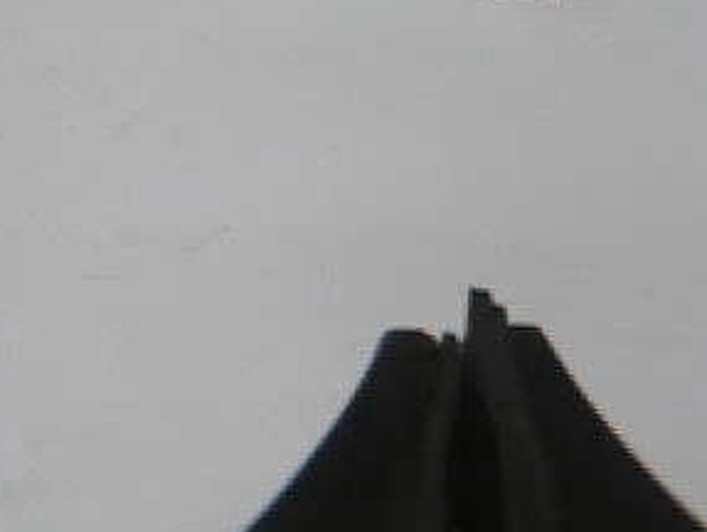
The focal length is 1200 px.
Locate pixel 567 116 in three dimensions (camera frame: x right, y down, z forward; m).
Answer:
(0.077, -0.053, 0.426)

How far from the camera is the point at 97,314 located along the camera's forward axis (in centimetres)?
38.3

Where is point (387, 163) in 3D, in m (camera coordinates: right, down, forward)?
(0.012, -0.035, 0.415)

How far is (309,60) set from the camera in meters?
0.45

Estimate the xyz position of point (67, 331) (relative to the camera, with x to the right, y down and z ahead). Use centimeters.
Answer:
(-8.6, 1.9, 37.9)

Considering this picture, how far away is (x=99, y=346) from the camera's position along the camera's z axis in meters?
0.38

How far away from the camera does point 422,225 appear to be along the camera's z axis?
0.40 m

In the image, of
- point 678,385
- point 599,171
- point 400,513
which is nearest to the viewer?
point 400,513

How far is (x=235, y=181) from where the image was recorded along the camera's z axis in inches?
16.23

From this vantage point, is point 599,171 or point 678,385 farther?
point 599,171

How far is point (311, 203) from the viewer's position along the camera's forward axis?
0.41m

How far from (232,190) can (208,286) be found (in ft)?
0.13

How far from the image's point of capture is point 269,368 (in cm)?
36.9

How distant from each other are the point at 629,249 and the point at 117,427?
168 millimetres

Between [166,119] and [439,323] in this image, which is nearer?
[439,323]

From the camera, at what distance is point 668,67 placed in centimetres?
44.0

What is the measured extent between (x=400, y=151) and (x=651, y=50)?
4.27 inches

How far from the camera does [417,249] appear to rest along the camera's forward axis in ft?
1.29

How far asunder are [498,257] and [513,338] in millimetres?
268

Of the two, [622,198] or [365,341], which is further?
[622,198]

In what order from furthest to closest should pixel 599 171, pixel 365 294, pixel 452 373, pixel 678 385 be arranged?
pixel 599 171
pixel 365 294
pixel 678 385
pixel 452 373

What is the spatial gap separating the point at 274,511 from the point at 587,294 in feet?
1.00

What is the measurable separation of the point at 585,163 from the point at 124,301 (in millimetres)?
160
